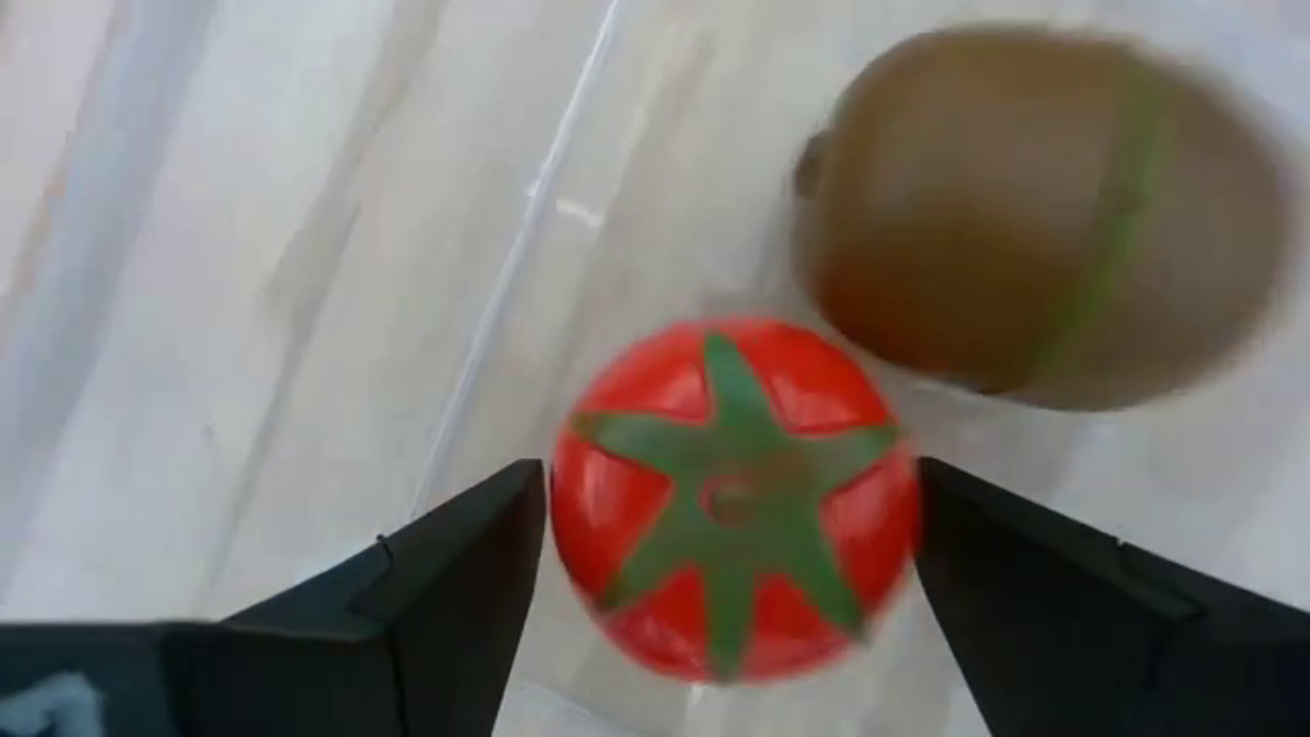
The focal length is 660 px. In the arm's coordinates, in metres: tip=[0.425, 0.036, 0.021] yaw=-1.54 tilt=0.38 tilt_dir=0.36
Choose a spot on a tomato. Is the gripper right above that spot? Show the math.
Tomato: at (733, 484)
Going straight down, the gripper lands at: (722, 482)
Gap right in the picture ≈ 0.002 m
Gap up in the picture ≈ 0.005 m
Picture right, in the arm's axes = (cos(yaw), sin(yaw)) = (cos(-1.54), sin(-1.54)) = (0.031, -1.000)
Picture up, in the arm's axes = (-sin(yaw), cos(yaw)) = (1.000, 0.031)
Move = gap right * picture right + gap up * picture up = 0.002 * (0.031, -1.000) + 0.005 * (1.000, 0.031) = (0.005, -0.002) m
Target = tip + move = (0.425, 0.036) + (0.005, -0.002) = (0.430, 0.034) m
Distance to move = sqrt(0.005^2 + (-0.002)^2) = 0.005 m
Lined up (within 0.02 m)? 0.005 < 0.02, so yes
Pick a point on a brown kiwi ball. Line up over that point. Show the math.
Brown kiwi ball: at (952, 170)
Going straight down, the gripper lands at: (722, 482)
Gap right in the picture ≈ 0.027 m
Gap up in the picture ≈ 0.042 m
Picture right, in the arm's axes = (cos(yaw), sin(yaw)) = (cos(-1.54), sin(-1.54)) = (0.031, -1.000)
Picture up, in the arm's axes = (-sin(yaw), cos(yaw)) = (1.000, 0.031)
Move = gap right * picture right + gap up * picture up = 0.027 * (0.031, -1.000) + 0.042 * (1.000, 0.031) = (0.043, -0.026) m
Target = tip + move = (0.425, 0.036) + (0.043, -0.026) = (0.468, 0.010) m
Distance to move = sqrt(0.043^2 + (-0.026)^2) = 0.050 m
Already lined up (within 0.02 m)? 0.050 >= 0.02, so no
